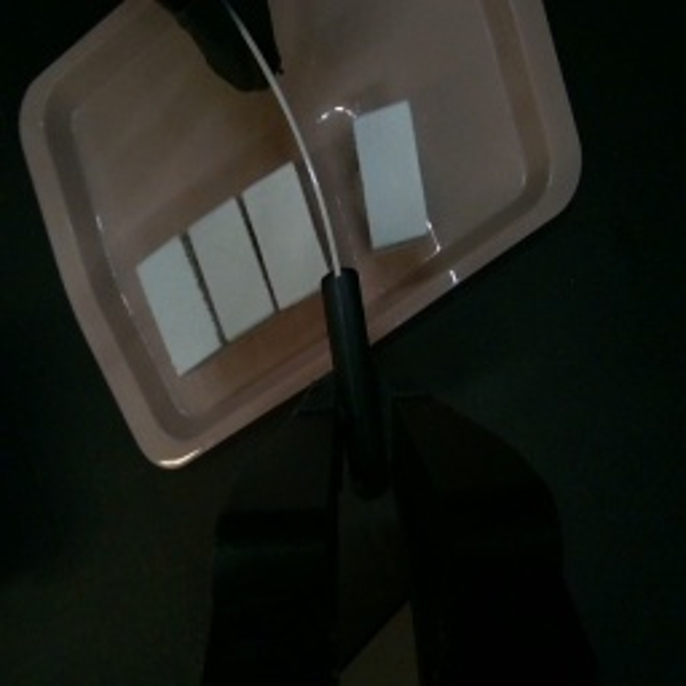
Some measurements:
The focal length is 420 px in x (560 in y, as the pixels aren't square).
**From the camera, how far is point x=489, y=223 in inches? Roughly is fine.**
roughly 7 inches

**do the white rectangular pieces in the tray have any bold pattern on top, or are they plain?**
The white pieces look plain, with no bold pattern on top.

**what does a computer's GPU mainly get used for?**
Graphics and parallel computation

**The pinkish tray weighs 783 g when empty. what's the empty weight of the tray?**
The empty tray weighs 783 g.

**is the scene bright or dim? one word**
Dim

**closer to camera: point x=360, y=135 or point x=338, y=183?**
point x=360, y=135

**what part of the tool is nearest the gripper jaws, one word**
Handle

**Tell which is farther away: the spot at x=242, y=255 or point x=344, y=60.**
point x=344, y=60

